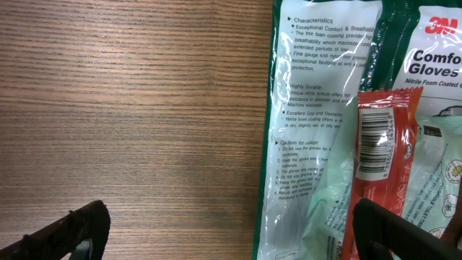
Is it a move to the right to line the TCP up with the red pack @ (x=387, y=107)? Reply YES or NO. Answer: YES
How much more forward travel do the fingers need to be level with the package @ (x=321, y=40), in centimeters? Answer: Approximately 6.2 centimeters.
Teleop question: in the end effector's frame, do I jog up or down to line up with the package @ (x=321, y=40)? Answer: In gripper coordinates, the vertical direction toward the package @ (x=321, y=40) is up.
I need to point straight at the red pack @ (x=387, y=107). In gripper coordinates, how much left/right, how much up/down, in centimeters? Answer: Go 6.7 centimeters to the right and 3.7 centimeters up.
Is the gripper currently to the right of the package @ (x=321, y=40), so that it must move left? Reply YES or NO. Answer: NO
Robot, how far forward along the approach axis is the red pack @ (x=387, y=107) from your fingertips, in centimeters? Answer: The red pack @ (x=387, y=107): 2.3 centimeters.
